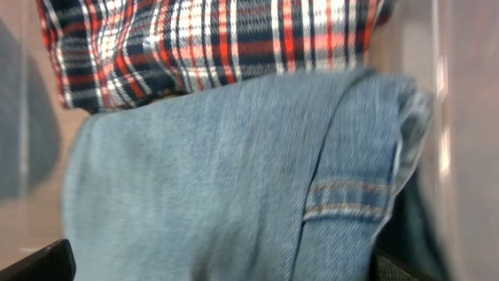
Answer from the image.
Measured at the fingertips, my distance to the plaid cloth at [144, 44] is 5.3 inches.
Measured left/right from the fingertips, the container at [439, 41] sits 5.9 inches to the right.
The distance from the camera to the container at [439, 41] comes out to 7.6 inches.
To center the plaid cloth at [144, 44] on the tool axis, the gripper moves 1.8 inches to the left and 2.2 inches up.
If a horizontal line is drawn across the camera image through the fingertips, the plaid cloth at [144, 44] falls above it.
